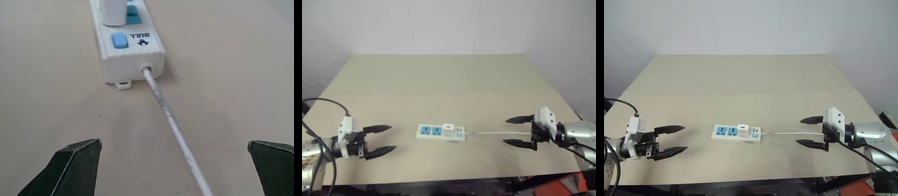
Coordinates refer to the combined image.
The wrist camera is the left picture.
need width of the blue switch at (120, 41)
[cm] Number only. 1.4
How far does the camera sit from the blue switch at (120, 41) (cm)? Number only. 22.0
